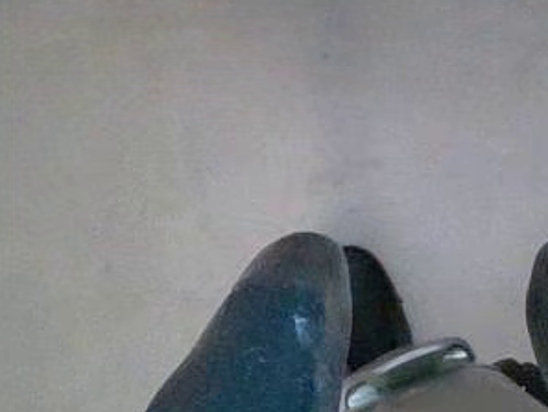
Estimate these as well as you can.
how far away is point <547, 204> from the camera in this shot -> 63.9 cm or so.
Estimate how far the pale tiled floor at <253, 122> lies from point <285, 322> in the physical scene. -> The distance is about 60.0 cm.
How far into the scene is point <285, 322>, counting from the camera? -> Roughly 7.0 cm from the viewpoint.
